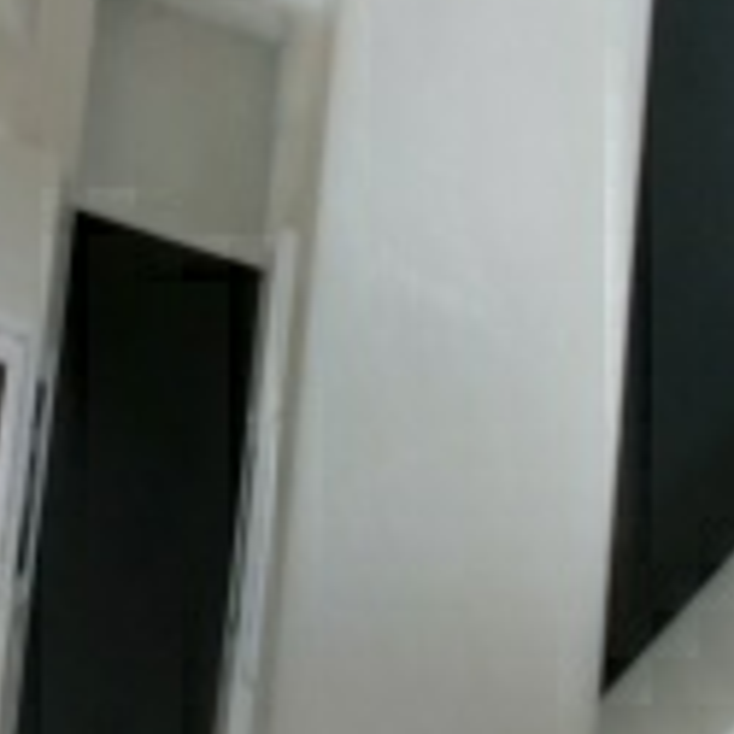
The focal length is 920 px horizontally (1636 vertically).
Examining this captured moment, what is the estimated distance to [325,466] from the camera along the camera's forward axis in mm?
96

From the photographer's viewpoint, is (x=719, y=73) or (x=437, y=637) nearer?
(x=437, y=637)

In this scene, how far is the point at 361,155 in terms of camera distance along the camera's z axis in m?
0.10

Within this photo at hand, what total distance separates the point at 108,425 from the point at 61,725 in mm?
42

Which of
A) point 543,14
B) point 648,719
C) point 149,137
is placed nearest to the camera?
point 543,14

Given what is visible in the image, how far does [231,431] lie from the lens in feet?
0.66

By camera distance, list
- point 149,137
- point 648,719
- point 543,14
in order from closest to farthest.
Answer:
point 543,14 < point 149,137 < point 648,719

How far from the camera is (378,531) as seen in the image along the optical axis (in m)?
0.10

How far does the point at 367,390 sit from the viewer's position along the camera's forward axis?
0.315 feet

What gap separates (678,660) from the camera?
20.7 centimetres

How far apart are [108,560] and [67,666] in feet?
0.06

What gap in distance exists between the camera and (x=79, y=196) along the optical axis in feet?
0.58

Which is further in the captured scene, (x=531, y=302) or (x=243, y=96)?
(x=243, y=96)

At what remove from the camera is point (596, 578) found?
99 millimetres

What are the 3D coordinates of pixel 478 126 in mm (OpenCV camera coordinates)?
(11, -14, 95)

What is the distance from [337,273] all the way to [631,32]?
0.03m

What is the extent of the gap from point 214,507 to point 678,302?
0.10m

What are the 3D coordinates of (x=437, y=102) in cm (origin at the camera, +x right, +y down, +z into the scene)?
(0.7, -1.5, 9.5)

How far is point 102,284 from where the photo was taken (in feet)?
0.63

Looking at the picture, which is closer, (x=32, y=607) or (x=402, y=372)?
(x=402, y=372)

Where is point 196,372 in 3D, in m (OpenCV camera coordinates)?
(-0.037, 0.001, 0.197)

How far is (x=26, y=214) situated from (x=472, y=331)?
0.09 m
